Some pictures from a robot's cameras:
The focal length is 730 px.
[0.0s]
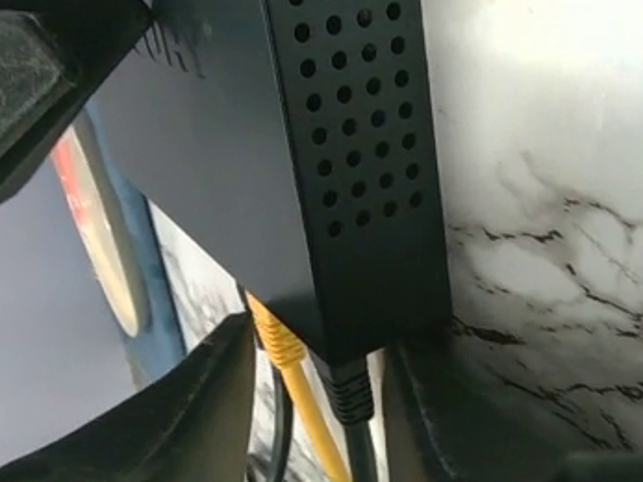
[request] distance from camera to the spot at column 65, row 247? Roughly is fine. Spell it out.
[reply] Six hundred fifty-nine millimetres.
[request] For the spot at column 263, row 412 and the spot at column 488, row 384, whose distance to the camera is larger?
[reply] The spot at column 263, row 412.
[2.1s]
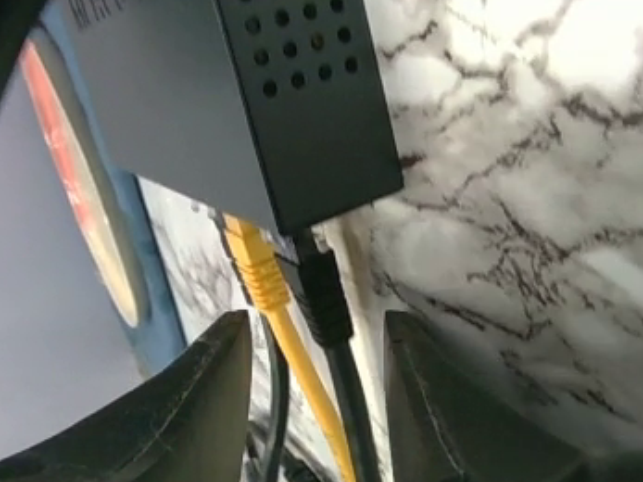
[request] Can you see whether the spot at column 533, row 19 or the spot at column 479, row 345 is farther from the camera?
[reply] The spot at column 479, row 345.
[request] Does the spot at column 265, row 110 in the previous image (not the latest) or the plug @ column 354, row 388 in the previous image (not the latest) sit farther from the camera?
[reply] The plug @ column 354, row 388 in the previous image (not the latest).
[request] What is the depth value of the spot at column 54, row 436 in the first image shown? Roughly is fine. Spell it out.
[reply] Seven hundred thirty-two millimetres.
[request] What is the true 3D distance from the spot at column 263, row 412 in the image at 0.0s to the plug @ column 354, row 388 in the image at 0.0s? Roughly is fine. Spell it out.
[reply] One hundred fifty-one millimetres.
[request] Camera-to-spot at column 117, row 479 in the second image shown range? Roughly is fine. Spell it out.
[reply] Sixty-nine millimetres.
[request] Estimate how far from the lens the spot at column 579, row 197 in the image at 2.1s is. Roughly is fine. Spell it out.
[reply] Ninety millimetres.
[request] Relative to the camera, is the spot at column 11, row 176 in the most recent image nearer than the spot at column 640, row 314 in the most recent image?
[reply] No.
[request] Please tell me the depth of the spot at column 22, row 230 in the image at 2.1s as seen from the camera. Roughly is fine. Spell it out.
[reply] Six hundred forty-three millimetres.
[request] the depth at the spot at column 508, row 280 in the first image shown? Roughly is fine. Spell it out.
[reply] One hundred ten millimetres.
